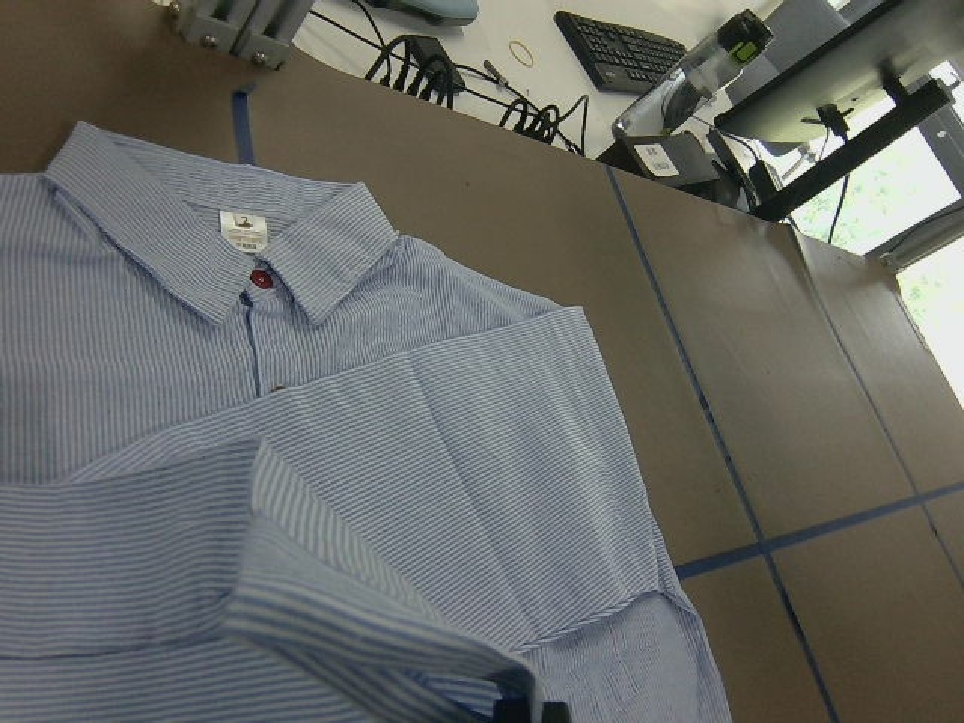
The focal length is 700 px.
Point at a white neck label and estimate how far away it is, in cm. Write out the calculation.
Pixel: (243, 226)
Edges: (220, 230), (266, 235)
Size in the image = √((266 - 220)² + (235 - 230)²) = 46 px
Actual size ≈ 2.5 cm
Distance from the camera = focal length · actual size / size in the image = 700 · 2.5 / 46 = 38.0 cm
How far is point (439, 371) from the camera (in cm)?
43.2
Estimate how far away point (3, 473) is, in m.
0.265
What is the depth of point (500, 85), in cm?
87.3
